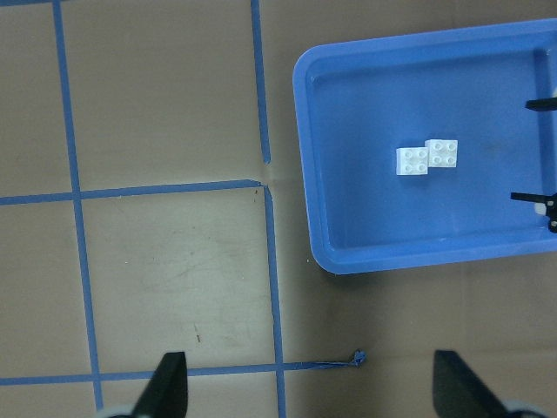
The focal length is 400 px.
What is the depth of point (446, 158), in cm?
47.3
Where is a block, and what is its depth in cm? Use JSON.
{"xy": [411, 158], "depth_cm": 47.6}
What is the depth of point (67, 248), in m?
0.51
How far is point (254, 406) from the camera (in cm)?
52.8
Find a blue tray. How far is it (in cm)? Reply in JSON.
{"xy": [374, 97], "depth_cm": 49.0}
